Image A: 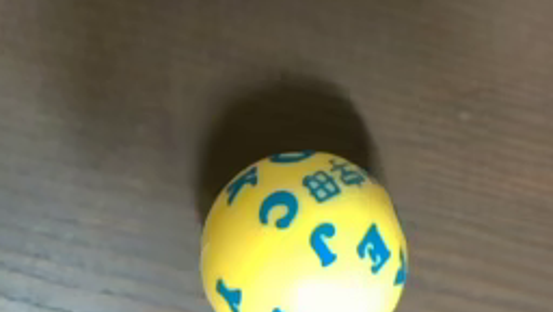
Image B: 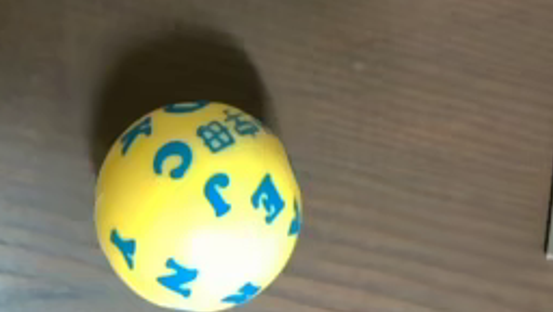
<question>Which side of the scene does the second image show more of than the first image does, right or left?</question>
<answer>right</answer>
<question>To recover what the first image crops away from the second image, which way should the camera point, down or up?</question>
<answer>down</answer>
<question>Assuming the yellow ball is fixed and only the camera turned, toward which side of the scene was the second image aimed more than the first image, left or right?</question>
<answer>right</answer>
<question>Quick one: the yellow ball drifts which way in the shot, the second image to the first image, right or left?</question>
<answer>right</answer>
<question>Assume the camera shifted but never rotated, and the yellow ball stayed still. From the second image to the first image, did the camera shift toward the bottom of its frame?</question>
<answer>no</answer>
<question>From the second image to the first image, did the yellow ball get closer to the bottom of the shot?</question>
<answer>yes</answer>
